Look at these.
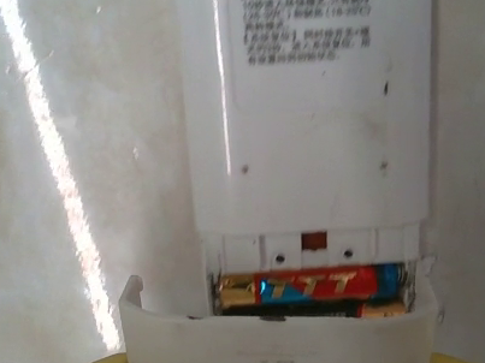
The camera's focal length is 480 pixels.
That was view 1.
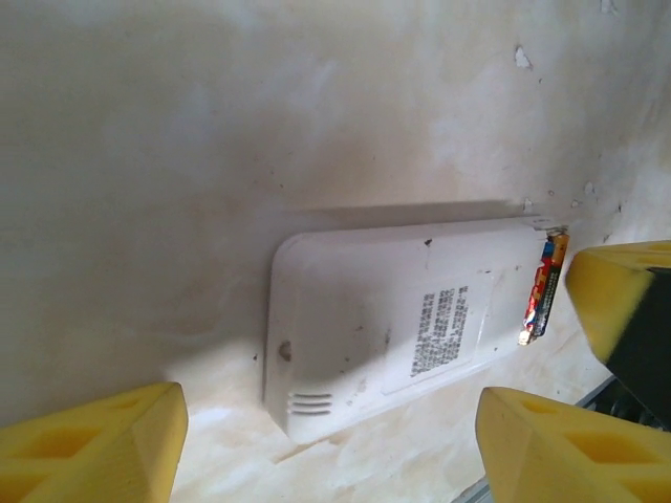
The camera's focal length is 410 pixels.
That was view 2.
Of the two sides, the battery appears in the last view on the right.
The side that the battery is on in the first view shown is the right.
